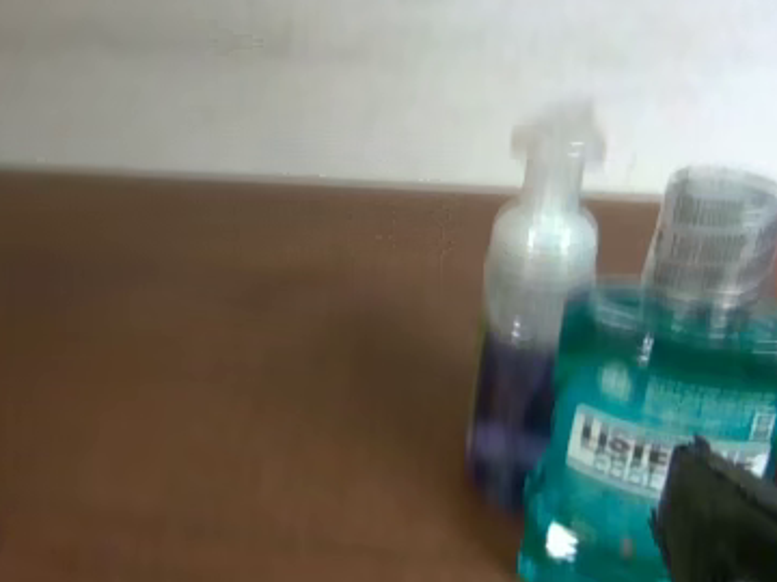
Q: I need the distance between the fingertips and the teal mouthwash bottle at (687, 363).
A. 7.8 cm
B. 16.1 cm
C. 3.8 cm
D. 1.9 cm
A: B. 16.1 cm
